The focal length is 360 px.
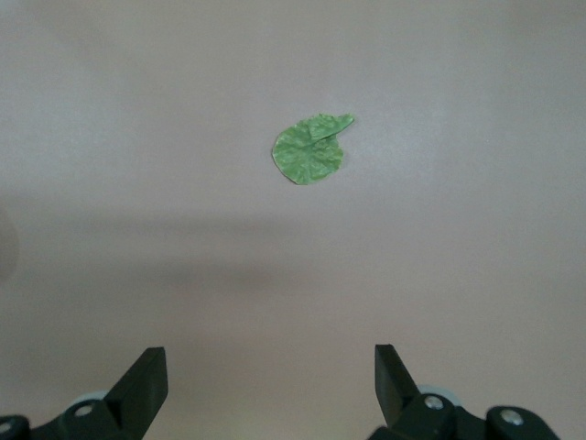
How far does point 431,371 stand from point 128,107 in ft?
2.329

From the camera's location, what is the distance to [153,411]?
13.4cm

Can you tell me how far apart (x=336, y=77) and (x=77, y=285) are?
23.17 inches

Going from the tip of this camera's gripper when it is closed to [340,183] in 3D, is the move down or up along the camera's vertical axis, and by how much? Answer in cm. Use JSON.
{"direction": "up", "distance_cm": 12.4}

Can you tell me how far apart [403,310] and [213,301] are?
33.9 centimetres

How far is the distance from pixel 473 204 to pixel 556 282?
204 millimetres

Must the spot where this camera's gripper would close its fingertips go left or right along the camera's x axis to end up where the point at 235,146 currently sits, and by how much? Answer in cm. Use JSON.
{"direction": "left", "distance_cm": 9.0}

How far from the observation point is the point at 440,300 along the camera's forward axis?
0.625 meters

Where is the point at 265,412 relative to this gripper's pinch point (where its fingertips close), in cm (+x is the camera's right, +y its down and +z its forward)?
(-4.4, 29.8, 49.8)

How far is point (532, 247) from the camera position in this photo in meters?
0.608

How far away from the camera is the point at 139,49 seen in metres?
0.587

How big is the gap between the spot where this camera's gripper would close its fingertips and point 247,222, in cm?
46.3

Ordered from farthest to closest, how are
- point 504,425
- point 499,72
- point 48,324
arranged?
point 48,324 → point 499,72 → point 504,425

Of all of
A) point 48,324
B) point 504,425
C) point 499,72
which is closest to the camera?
point 504,425

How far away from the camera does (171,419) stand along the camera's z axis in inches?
26.37

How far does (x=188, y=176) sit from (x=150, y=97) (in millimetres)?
146

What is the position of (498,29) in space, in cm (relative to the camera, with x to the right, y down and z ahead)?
(32.8, -30.9, 56.6)

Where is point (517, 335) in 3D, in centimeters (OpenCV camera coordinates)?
(39.8, 20.3, 62.8)

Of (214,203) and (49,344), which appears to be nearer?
(214,203)

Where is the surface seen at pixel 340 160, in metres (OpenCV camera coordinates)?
(0.076, -0.102, 0.599)

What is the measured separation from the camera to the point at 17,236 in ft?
2.078

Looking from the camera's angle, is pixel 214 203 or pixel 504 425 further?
pixel 214 203

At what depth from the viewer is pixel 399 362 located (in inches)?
5.12

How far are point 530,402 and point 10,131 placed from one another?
3.438ft

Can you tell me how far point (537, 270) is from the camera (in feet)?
2.010

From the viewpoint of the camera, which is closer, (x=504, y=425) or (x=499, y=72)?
(x=504, y=425)

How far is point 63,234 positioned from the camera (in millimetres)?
631
